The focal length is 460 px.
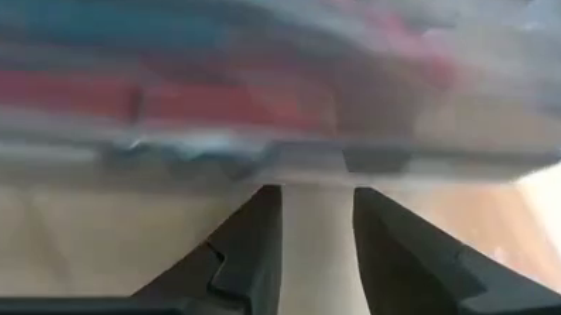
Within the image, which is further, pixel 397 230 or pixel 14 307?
pixel 397 230

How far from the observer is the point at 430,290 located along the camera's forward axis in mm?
68

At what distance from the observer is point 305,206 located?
0.118 meters

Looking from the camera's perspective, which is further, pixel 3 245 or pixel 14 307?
pixel 3 245

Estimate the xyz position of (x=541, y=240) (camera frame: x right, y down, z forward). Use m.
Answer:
(0.081, 0.026, 0.144)

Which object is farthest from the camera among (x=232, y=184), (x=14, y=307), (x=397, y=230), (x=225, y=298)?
(x=232, y=184)

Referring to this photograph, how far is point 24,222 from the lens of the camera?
95 mm

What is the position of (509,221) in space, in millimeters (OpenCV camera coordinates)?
(70, 19, 142)

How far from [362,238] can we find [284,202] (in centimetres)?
2.5

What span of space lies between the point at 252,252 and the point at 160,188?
0.043m

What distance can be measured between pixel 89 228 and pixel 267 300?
0.149 ft

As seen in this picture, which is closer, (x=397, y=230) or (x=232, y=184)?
(x=397, y=230)

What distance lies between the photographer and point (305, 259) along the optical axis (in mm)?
115

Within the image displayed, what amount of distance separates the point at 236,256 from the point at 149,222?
1.58 inches

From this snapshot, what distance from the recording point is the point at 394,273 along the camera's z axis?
8.1 centimetres

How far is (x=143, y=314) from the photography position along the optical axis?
3.6 centimetres

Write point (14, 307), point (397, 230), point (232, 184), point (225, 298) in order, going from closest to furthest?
point (14, 307) < point (225, 298) < point (397, 230) < point (232, 184)

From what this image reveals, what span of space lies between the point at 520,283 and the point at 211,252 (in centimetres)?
4.4

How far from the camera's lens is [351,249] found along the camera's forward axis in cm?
12.0

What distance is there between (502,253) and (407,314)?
7.5 centimetres

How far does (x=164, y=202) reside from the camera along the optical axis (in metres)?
0.107

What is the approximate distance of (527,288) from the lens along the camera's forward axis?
2.48 inches

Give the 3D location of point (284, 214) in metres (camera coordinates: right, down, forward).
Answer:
(0.001, 0.014, 0.116)
